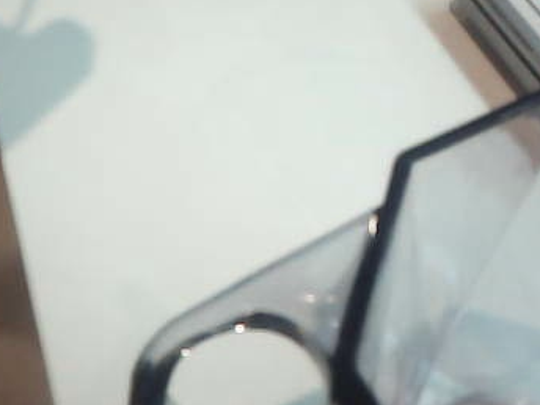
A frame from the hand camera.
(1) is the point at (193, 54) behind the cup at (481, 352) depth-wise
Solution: yes
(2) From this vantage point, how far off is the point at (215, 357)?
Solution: about 7.4 in
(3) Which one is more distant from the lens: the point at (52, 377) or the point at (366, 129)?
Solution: the point at (366, 129)
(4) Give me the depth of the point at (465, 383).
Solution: about 7.3 in
